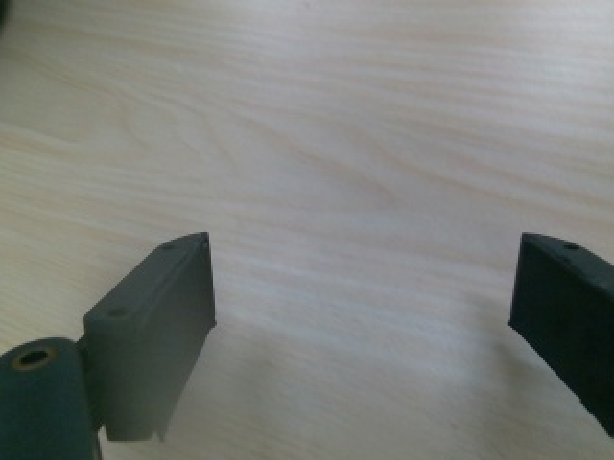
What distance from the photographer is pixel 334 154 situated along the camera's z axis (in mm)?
150

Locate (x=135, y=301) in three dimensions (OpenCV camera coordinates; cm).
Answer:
(-2.8, 1.2, 7.0)

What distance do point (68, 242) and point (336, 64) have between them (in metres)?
0.122

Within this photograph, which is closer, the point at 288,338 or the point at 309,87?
the point at 288,338

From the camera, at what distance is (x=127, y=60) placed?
0.625ft

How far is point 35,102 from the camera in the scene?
186 mm

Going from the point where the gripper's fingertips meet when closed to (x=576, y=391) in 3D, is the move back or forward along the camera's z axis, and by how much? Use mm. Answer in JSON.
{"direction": "back", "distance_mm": 37}

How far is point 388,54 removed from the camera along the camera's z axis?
16.9 cm

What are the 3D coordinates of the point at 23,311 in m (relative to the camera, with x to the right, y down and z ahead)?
(-0.092, 0.026, 0.139)

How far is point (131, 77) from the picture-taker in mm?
185

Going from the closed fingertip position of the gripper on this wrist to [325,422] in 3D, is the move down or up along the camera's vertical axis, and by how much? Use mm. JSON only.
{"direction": "down", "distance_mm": 44}

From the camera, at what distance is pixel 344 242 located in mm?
133

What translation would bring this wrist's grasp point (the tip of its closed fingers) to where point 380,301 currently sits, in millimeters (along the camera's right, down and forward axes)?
(8, 15, 10)

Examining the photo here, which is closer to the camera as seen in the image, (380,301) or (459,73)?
(380,301)

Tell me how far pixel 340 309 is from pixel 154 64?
13.9 centimetres

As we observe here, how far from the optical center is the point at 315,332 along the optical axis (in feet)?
0.397

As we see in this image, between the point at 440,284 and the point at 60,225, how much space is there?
13.2cm

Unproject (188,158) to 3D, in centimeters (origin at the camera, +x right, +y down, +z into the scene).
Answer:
(-4.4, -2.7, 15.8)

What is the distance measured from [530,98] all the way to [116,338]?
0.154 m

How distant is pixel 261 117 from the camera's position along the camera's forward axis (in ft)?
0.534

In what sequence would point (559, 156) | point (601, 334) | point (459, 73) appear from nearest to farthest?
point (601, 334), point (559, 156), point (459, 73)

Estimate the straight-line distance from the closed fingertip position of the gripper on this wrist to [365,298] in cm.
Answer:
1.8

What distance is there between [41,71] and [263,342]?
168mm

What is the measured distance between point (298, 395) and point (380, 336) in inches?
1.10

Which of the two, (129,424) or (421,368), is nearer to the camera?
(129,424)

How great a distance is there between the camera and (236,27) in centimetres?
19.0

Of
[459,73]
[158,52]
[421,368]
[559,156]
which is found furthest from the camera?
[158,52]
